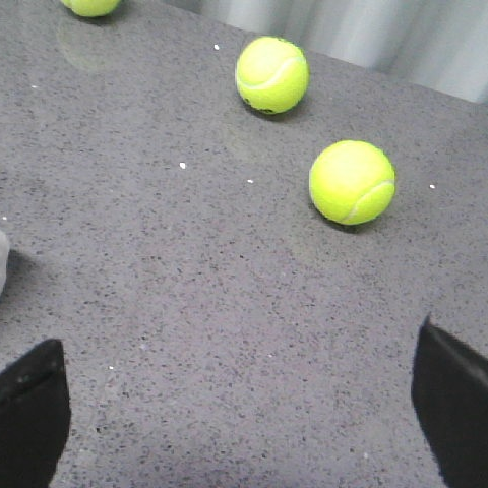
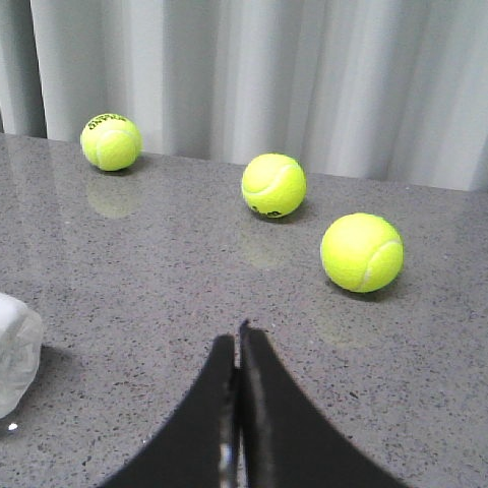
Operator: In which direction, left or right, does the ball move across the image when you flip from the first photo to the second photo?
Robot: right
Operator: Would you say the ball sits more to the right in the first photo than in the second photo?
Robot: no
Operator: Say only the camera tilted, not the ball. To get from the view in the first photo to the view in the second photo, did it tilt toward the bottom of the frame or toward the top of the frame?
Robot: toward the top of the frame
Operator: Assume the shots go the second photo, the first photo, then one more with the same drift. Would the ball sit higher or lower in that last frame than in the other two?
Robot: higher
